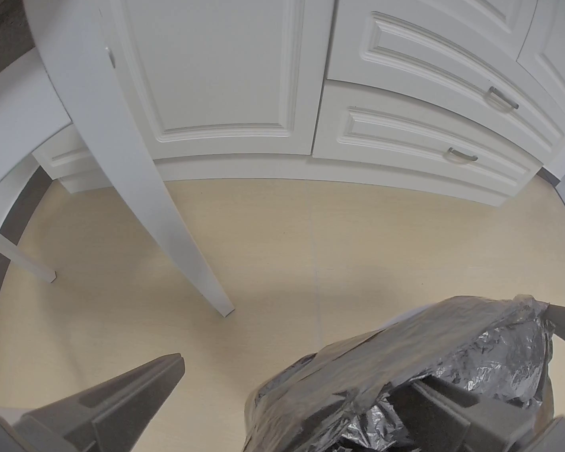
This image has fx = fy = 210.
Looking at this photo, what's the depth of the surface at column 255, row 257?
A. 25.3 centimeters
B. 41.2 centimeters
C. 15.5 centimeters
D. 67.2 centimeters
B
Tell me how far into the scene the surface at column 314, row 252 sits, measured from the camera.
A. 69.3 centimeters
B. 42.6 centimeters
B
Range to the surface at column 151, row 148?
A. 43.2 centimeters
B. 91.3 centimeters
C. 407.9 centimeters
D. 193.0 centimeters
A
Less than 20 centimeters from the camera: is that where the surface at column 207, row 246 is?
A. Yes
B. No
B
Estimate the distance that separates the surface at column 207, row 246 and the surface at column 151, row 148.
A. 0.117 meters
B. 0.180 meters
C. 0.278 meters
C
